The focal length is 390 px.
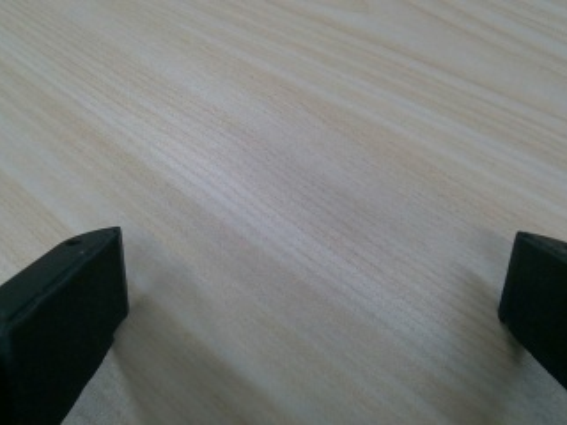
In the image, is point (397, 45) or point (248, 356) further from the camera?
point (397, 45)

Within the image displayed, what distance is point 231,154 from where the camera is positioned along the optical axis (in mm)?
120

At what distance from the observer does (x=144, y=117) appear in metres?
0.126

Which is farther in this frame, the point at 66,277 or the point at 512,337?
the point at 512,337

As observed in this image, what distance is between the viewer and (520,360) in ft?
0.316

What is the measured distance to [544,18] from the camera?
0.150 m

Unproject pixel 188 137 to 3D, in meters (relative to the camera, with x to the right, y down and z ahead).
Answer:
(-0.030, -0.024, 0.123)

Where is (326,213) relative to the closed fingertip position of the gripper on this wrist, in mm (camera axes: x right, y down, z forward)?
(7, -8, 0)

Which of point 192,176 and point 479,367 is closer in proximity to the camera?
point 479,367

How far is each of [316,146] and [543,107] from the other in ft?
0.259

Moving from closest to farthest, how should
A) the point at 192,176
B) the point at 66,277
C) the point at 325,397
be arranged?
the point at 66,277
the point at 325,397
the point at 192,176

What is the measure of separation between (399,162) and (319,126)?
2.8 cm

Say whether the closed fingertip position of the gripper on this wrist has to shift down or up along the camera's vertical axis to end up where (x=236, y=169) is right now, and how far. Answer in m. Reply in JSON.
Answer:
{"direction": "up", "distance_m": 0.022}

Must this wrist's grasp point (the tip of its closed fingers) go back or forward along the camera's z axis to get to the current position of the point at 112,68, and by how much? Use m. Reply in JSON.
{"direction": "forward", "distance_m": 0.023}

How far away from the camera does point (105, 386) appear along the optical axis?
91mm

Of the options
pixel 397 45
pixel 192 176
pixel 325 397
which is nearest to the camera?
pixel 325 397

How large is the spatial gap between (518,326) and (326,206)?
2.17 inches

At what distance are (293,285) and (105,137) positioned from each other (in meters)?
0.077

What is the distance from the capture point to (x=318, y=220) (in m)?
0.111

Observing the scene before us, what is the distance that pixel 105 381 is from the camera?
0.091 m

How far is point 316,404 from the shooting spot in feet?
0.297

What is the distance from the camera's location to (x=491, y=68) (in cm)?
13.8

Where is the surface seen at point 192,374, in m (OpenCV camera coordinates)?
(-0.022, 0.040, 0.093)

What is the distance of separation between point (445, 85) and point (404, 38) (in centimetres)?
2.6

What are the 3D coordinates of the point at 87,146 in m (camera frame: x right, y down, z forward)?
(-0.062, -0.021, 0.121)

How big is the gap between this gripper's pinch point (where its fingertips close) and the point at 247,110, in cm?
4.9

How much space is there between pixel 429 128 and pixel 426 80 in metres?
0.021
